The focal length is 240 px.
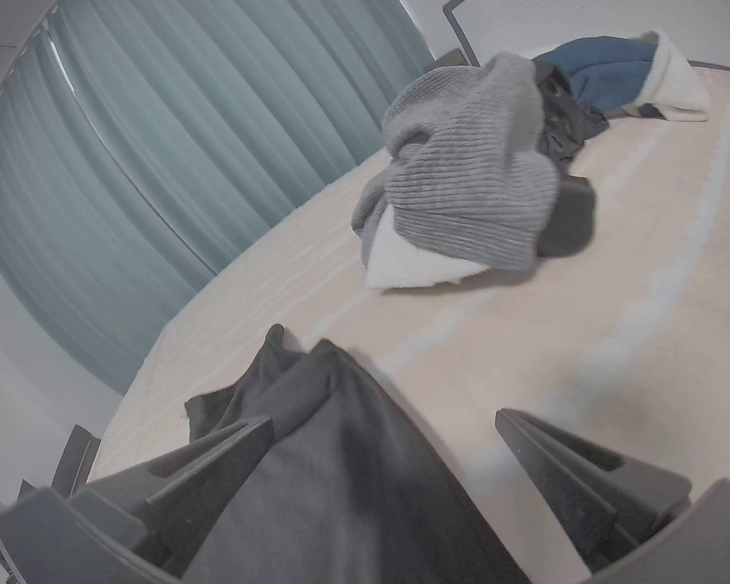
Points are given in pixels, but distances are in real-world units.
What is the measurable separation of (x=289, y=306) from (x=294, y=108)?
1241 millimetres

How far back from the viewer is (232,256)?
1.295m

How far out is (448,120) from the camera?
0.334ft

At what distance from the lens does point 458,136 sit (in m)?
0.100

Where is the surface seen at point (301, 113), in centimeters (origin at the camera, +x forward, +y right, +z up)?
(106.1, -33.3, 90.5)

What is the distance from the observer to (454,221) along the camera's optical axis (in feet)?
0.368

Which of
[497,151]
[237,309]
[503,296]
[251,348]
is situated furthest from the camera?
[237,309]

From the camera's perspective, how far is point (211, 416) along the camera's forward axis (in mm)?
170

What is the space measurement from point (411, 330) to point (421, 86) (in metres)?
0.192

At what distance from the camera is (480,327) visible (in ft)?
0.395

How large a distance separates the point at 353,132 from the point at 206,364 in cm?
128.9

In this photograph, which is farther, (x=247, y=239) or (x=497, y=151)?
(x=247, y=239)

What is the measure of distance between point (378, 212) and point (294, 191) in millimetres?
1185

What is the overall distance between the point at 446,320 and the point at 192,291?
162.1 centimetres

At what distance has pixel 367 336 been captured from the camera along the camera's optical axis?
166 millimetres

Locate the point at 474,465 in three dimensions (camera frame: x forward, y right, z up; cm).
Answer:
(7.7, 4.2, -6.7)

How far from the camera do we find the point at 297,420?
12.3 cm

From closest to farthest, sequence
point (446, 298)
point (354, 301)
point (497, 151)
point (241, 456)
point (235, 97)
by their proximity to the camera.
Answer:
point (241, 456), point (497, 151), point (446, 298), point (354, 301), point (235, 97)

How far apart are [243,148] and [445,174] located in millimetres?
1352

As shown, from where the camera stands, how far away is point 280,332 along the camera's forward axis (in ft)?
0.726

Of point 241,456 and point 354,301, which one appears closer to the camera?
point 241,456

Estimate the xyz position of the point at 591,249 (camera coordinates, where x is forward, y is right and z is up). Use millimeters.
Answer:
(108, 132, 25)
